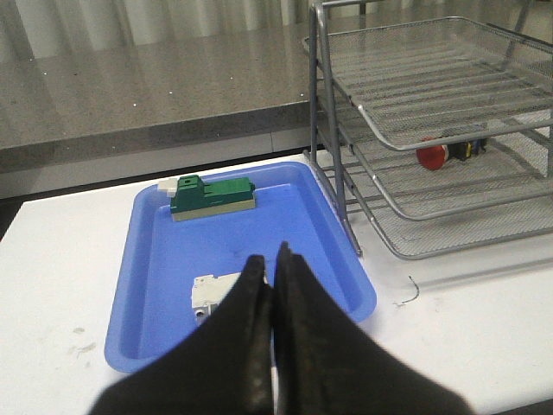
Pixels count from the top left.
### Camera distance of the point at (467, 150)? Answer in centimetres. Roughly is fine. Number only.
47

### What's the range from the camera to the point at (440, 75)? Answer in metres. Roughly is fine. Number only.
0.55

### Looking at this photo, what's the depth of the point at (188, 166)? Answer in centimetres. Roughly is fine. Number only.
72

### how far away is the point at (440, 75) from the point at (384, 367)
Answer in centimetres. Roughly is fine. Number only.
54

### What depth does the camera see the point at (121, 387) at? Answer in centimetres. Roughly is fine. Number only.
6

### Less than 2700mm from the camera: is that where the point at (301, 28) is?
Yes

